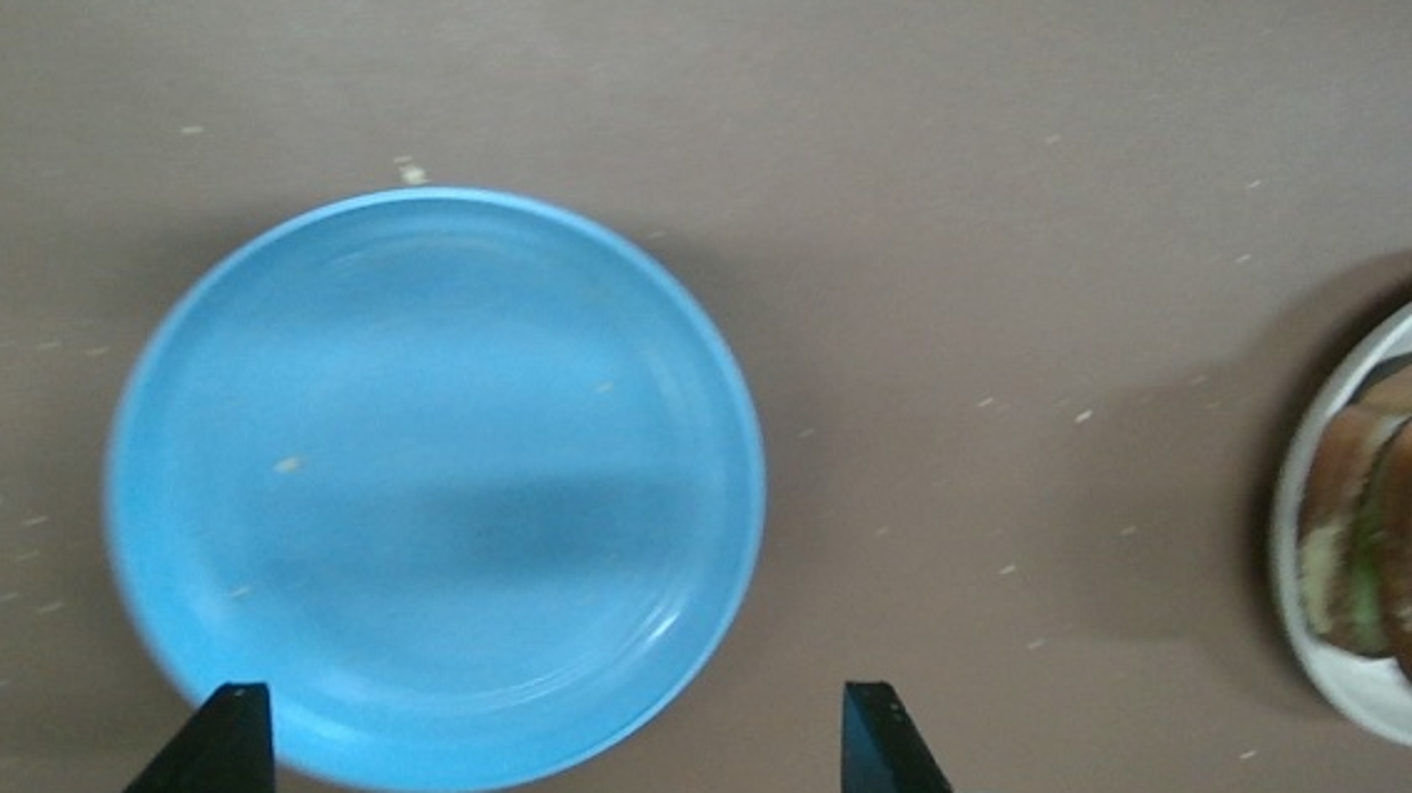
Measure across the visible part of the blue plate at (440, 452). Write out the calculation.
Actual span: about 19.9 cm
Edges: (108, 491), (762, 491)
Span in pixels = 762 - 108 = 654 px
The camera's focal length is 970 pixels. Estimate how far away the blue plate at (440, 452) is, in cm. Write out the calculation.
Depth = focal length * actual span / span in pixels = 970 * 19.9 / 654 = 29.5 cm
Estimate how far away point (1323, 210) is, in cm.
35.2
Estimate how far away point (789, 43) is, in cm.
31.2
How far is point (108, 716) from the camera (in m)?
0.324
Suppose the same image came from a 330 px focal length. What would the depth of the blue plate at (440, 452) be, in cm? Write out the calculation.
Depth = focal length * actual span / span in pixels = 330 * 19.9 / 654 = 10.0 cm
